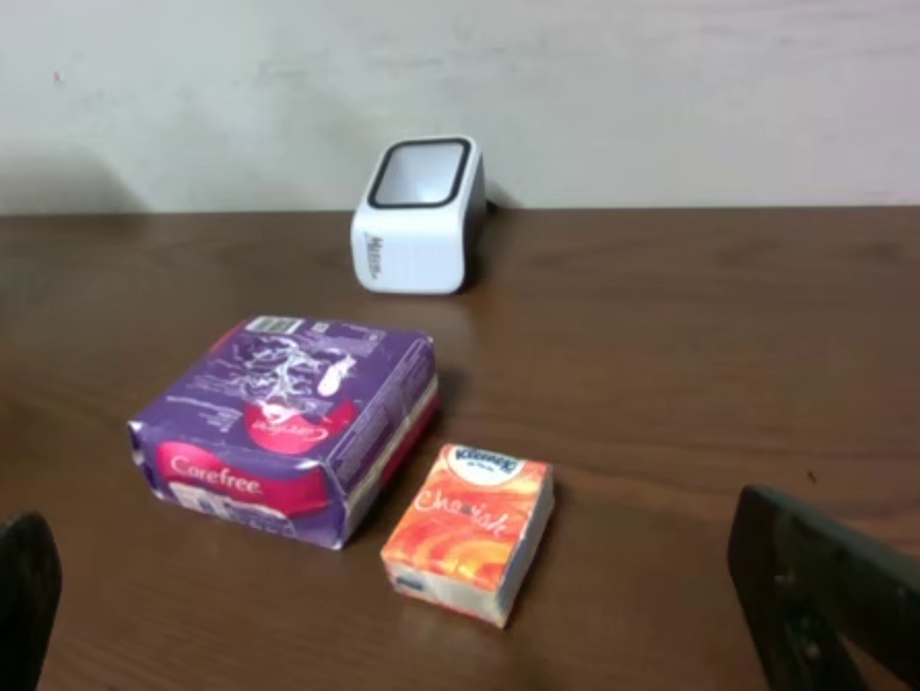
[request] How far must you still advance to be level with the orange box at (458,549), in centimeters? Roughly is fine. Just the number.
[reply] 14
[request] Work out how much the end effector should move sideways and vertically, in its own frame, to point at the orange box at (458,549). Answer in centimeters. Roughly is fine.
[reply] right: 3, then down: 13
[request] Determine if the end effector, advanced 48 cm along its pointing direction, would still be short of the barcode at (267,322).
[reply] No.
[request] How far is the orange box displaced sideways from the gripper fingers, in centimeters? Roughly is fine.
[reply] right: 3
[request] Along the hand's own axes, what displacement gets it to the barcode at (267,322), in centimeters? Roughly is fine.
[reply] left: 7, then down: 10, then forward: 29
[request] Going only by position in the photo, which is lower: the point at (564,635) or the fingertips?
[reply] The point at (564,635).
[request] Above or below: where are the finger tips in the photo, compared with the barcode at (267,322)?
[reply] Below.
